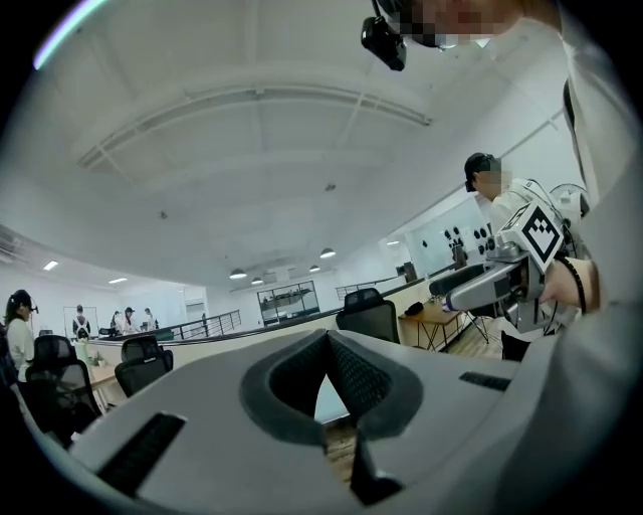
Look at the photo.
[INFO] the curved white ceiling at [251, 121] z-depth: 1.7 meters.
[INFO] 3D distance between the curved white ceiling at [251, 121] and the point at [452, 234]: 5.6 meters.
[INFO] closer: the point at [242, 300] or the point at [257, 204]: The point at [257, 204].
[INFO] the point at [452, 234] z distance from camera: 3.9 meters.
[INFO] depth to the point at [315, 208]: 4.4 meters.
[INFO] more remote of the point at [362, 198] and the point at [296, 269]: The point at [296, 269].
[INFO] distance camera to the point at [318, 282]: 6.5 meters.
